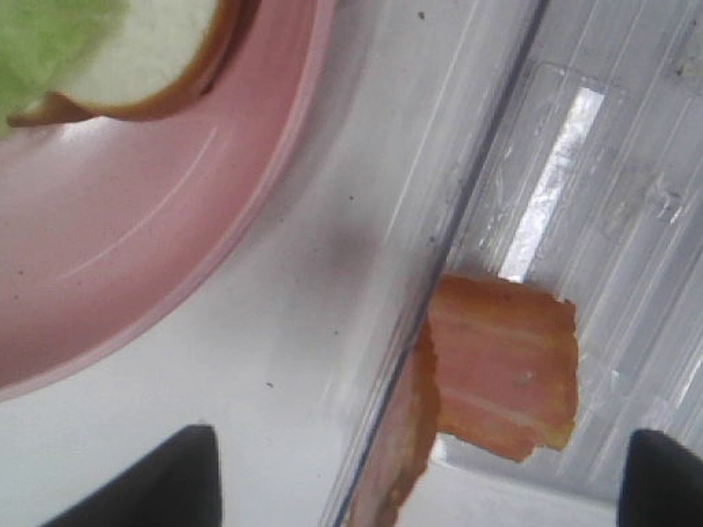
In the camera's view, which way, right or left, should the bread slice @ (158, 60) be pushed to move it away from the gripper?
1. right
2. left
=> 2. left
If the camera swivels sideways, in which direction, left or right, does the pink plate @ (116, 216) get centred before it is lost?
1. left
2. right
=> 1. left
